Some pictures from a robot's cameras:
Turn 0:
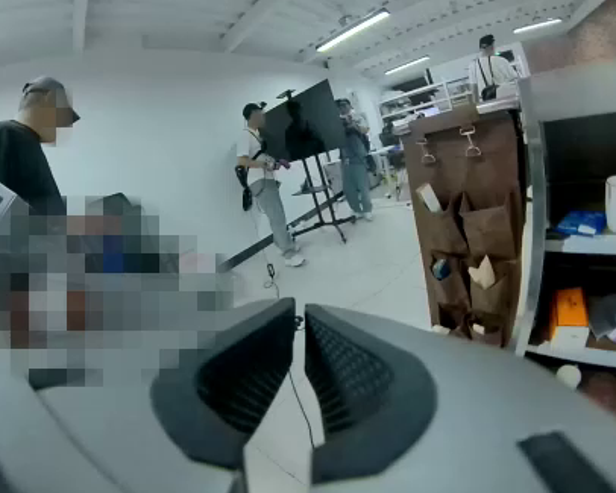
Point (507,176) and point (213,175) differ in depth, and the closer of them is point (507,176).
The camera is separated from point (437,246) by 557 mm.
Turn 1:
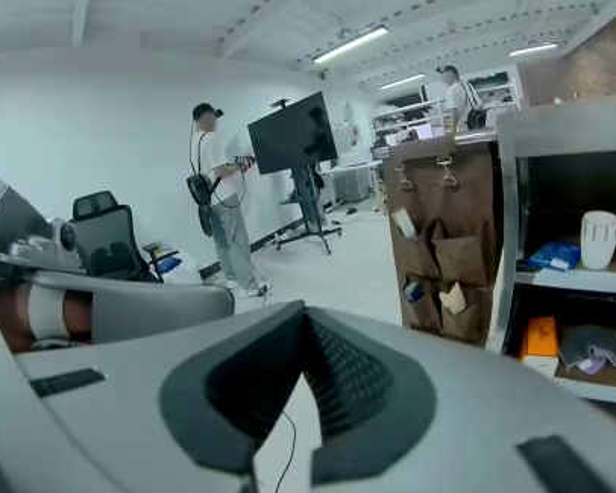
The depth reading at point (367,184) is 3895 mm.
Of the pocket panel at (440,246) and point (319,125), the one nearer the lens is the pocket panel at (440,246).
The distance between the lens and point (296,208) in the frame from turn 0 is 3194 mm.
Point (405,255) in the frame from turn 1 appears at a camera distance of 575 mm.
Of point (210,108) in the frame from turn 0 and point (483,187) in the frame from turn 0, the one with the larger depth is point (210,108) in the frame from turn 0.
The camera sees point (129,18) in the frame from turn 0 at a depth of 1127 mm.
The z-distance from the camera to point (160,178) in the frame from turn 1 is 1981 mm.
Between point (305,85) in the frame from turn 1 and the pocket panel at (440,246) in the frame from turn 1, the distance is 3950 mm.
